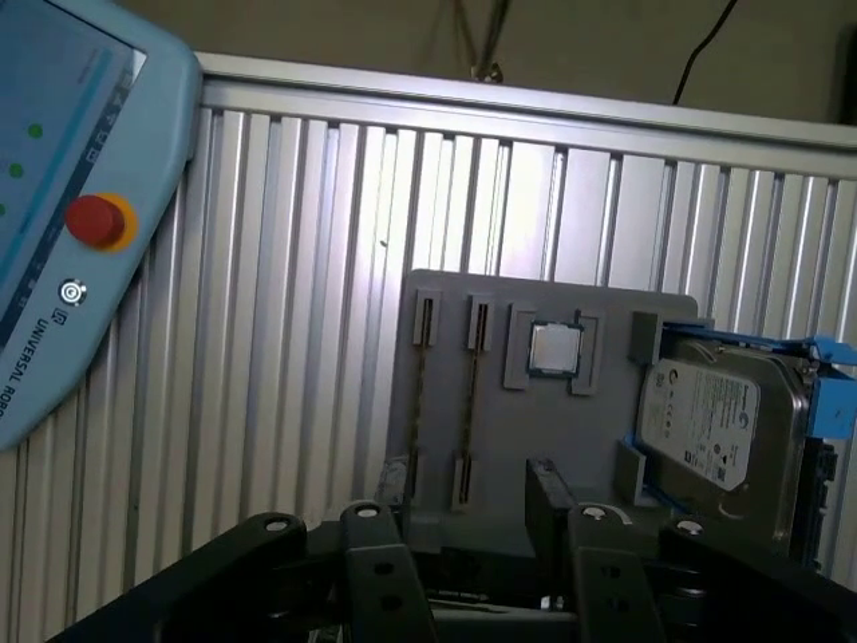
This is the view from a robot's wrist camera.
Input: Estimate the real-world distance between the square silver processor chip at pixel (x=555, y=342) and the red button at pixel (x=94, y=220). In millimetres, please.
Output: 298 mm
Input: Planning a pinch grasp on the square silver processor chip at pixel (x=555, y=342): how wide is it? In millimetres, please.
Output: 33 mm
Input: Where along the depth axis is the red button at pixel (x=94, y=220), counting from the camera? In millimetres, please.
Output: 313 mm
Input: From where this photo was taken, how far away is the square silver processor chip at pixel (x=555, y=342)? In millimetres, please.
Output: 359 mm
